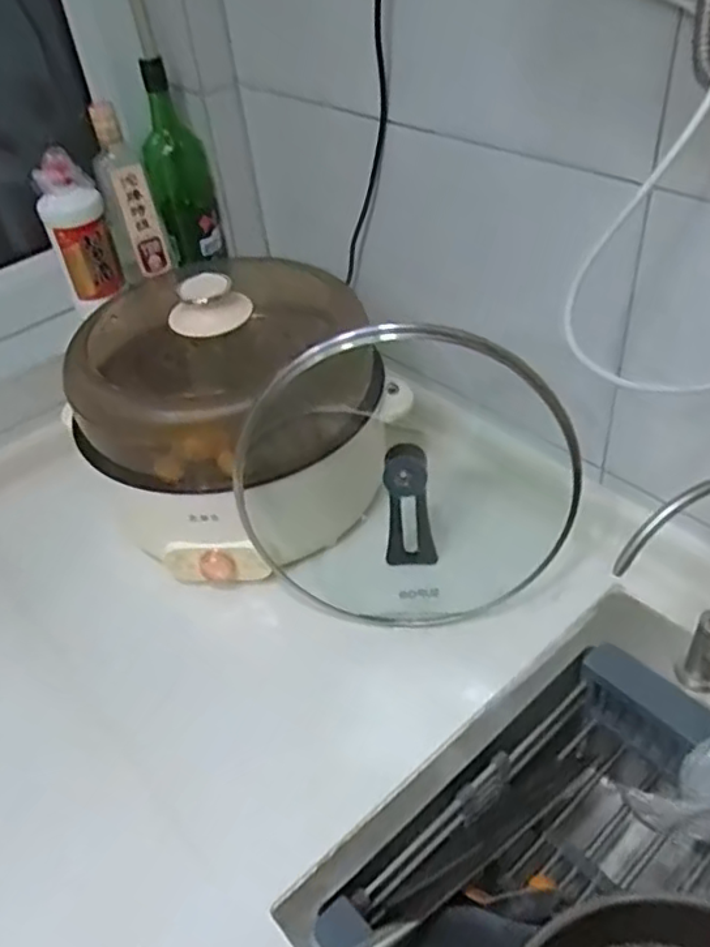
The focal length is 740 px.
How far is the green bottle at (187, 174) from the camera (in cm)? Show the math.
Edge pixels: (145, 58), (203, 261)
Actual size: about 27.9 cm
Apparent size = sqrt((203 - 145)^2 + (261 - 58)^2) = 211 px
Distance from the camera = focal length * actual size / apparent size = 740 * 27.9 / 211 = 97.8 cm
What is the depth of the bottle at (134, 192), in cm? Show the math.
Edge pixels: (99, 101), (153, 276)
Actual size: about 23.5 cm
Apparent size = sqrt((153 - 99)^2 + (276 - 101)^2) = 183 px
Distance from the camera = focal length * actual size / apparent size = 740 * 23.5 / 183 = 95.0 cm
